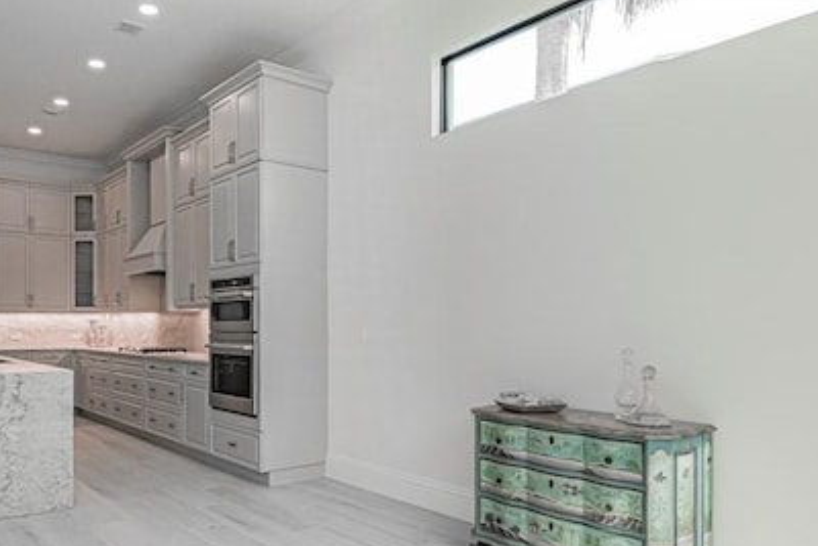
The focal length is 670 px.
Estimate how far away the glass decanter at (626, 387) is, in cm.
276.6
